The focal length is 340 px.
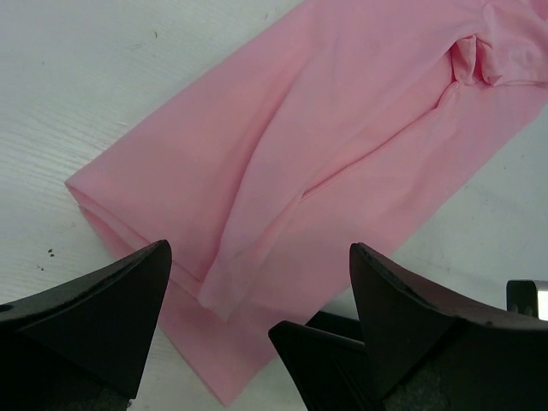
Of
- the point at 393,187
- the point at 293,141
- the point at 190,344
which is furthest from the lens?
the point at 393,187

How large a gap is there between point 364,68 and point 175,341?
282 mm

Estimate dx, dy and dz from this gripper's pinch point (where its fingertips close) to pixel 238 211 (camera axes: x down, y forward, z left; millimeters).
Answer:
(-16, 110, 21)

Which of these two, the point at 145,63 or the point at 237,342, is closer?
the point at 145,63

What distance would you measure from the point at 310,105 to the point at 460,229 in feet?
0.72

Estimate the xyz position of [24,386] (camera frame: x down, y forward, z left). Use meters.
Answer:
(0.034, 0.064, 0.048)

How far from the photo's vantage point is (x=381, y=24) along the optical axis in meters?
0.32

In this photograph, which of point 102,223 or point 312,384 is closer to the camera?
point 312,384

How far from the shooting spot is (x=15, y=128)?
200mm

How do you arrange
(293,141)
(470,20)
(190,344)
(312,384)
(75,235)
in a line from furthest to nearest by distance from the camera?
(470,20) → (293,141) → (190,344) → (75,235) → (312,384)

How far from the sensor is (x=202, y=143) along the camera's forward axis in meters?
0.25

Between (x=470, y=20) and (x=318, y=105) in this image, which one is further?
(x=470, y=20)

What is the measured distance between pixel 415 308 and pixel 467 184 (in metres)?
0.34

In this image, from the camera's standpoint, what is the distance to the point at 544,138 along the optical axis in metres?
0.43

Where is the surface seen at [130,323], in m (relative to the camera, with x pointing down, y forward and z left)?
(0.037, 0.107, 0.045)

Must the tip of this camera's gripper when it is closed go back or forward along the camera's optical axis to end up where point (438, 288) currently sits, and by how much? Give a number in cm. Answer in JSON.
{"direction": "back", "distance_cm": 5.7}

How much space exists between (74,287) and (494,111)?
45.4 centimetres

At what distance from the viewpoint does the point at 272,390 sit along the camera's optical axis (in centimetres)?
27.1

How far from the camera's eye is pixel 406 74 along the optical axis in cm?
33.2

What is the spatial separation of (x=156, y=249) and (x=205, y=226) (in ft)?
0.39

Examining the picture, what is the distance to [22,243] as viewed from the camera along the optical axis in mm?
202

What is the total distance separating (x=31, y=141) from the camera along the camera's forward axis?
20.3cm

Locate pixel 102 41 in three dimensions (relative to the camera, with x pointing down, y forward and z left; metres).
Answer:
(-0.111, 0.220, 0.112)

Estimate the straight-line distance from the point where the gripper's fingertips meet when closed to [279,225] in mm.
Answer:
124

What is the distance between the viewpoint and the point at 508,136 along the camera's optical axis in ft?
1.31

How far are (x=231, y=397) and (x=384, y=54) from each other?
0.33 metres

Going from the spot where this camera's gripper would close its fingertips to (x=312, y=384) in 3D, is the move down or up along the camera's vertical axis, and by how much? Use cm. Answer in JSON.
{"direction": "down", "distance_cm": 7.7}
